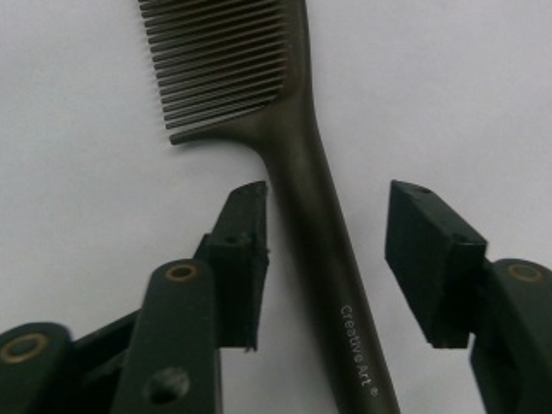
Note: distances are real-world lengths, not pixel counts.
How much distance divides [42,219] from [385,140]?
4.55 inches

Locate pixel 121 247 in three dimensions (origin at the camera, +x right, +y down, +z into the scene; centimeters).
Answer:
(-5.0, 1.3, 12.2)

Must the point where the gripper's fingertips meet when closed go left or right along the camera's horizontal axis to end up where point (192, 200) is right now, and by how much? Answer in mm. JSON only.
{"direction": "left", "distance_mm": 41}

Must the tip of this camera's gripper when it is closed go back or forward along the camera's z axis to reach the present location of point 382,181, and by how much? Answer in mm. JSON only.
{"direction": "forward", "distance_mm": 20}

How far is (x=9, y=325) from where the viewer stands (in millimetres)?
119

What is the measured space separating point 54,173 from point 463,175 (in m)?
0.139

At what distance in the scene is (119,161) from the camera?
0.121 meters

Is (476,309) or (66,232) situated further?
(66,232)

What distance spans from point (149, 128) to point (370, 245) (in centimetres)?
8.4

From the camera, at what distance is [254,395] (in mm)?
129

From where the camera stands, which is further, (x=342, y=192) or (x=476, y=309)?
(x=342, y=192)

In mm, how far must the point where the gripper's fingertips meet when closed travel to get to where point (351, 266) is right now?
19

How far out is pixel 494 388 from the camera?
2.57 inches

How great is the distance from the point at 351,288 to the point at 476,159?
76 millimetres

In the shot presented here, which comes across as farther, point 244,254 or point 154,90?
point 154,90

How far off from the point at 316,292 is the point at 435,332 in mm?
33

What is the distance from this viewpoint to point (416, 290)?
8.3cm

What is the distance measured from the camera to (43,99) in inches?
4.64

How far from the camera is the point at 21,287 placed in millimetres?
119

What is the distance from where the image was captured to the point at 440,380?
0.448 ft

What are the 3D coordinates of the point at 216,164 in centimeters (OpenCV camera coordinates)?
(-2.0, -1.4, 12.4)

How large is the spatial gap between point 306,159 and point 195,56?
0.047m

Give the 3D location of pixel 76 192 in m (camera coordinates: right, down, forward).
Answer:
(-0.063, -0.005, 0.120)

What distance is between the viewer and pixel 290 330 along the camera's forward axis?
0.424 feet

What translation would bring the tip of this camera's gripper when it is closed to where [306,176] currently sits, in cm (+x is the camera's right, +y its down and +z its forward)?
(-0.5, -1.1, 0.3)
